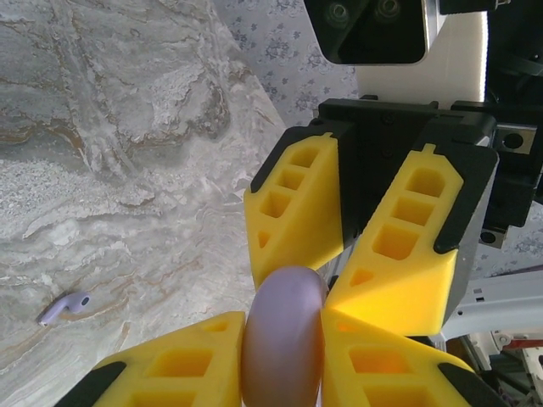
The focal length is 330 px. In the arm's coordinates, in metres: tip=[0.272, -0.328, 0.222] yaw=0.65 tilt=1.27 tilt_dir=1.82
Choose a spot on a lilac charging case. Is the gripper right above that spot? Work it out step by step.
Lilac charging case: at (284, 339)
Going straight down, the gripper lands at: (280, 329)
Offset right in the picture ≈ -0.008 m
Offset up in the picture ≈ -0.005 m
Picture right, in the arm's axes = (cos(yaw), sin(yaw)) = (cos(0.65), sin(0.65)) = (0.796, 0.605)
Picture up, in the arm's axes = (-sin(yaw), cos(yaw)) = (-0.605, 0.796)
Move = offset right · picture right + offset up · picture up = -0.008 · (0.796, 0.605) + (-0.005) · (-0.605, 0.796) = (-0.003, -0.009) m
Target = tip + move = (0.272, -0.328) + (-0.003, -0.009) = (0.269, -0.337) m
Distance to move = √((-0.003)² + (-0.009)²) = 0.009 m
Lined up (within 0.02 m)? 0.009 < 0.02, so yes
